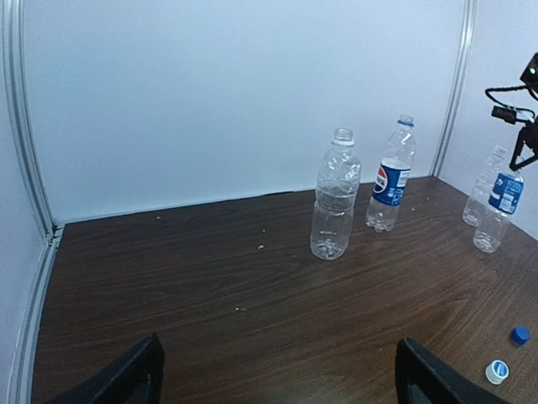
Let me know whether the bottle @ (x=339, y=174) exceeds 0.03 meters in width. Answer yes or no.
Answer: Yes.
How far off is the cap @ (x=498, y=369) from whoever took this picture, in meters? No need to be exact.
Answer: Approximately 0.25 meters.
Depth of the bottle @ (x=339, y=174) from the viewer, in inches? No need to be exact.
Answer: Approximately 15 inches.
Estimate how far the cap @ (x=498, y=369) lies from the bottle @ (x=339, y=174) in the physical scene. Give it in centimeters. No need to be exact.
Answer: Approximately 35 centimeters.
